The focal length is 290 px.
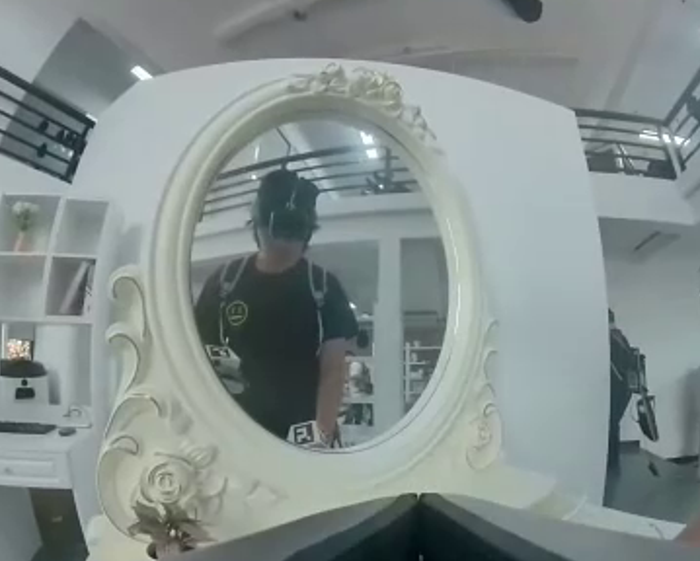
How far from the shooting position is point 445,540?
0.217ft

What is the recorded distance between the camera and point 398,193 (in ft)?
1.942

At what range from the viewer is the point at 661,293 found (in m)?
2.536

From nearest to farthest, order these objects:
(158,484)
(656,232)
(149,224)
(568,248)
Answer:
(158,484) → (149,224) → (568,248) → (656,232)

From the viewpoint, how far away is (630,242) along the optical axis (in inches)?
99.67

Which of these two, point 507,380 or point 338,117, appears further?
point 507,380

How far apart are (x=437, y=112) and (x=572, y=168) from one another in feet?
1.588

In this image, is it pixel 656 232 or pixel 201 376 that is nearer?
pixel 201 376

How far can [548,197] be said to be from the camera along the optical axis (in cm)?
79.6

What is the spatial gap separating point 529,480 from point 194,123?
2.744ft

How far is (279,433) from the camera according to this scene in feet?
1.183

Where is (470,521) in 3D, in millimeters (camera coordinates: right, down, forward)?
(34, 70, 63)

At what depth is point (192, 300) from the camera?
1.113 ft

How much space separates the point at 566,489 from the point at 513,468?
302 millimetres

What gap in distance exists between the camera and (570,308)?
690 mm

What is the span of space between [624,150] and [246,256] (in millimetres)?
3973

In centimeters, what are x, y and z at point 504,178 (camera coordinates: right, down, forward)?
(44.5, -32.9, 82.2)
